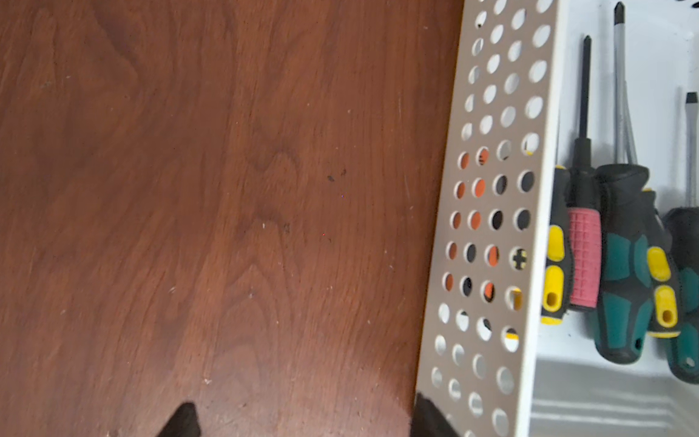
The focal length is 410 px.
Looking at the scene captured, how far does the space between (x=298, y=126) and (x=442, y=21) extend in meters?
0.110

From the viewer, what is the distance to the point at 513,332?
183 millimetres

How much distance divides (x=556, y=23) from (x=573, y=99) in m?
0.124

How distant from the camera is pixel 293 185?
213mm

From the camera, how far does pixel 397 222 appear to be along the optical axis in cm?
23.4

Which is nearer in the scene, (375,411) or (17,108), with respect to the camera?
(17,108)

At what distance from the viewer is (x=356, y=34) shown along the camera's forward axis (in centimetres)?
22.6

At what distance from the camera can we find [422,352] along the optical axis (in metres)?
0.232

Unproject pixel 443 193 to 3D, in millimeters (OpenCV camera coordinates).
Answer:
(51, -14, 234)

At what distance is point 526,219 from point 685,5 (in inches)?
9.12

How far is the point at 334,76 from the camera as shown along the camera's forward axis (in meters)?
0.222

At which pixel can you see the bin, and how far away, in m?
(505,124), 0.194 m

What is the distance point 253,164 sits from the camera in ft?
0.676

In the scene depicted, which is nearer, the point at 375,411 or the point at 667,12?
the point at 375,411

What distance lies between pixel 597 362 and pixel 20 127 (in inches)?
13.57

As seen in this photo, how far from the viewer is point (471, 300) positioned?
0.196 metres

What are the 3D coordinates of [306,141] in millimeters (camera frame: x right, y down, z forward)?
(-24, -39, 216)
